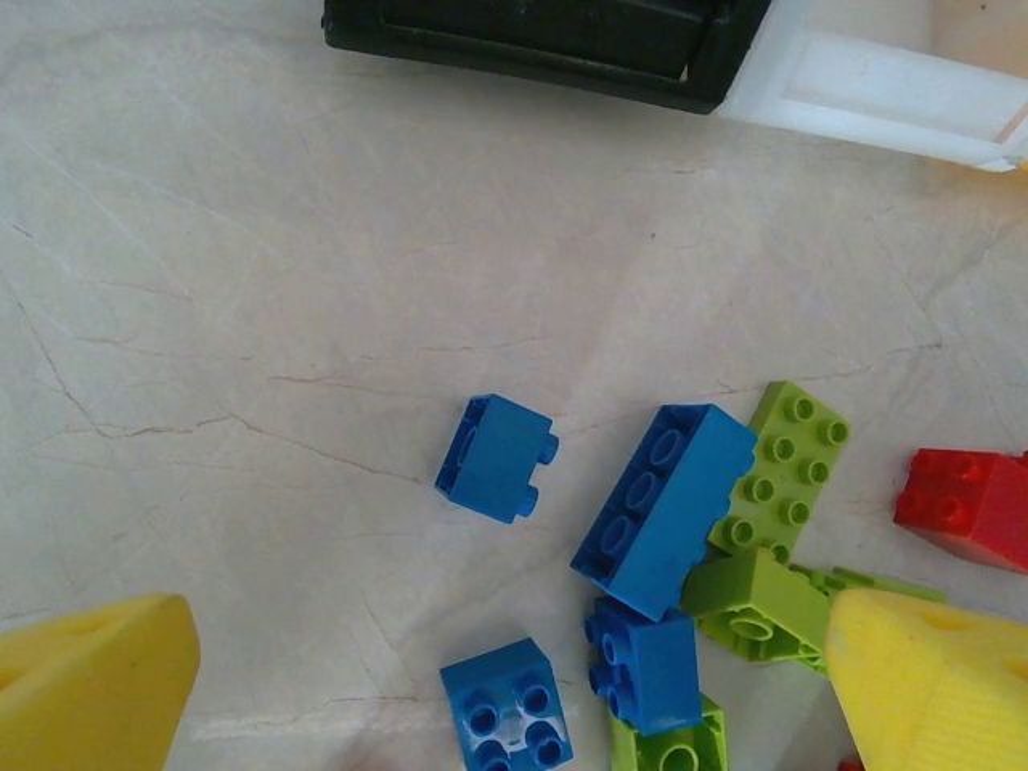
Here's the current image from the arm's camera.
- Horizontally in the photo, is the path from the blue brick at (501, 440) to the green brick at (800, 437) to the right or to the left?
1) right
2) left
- 1
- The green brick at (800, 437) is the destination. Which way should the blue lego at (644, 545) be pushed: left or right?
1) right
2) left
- 1
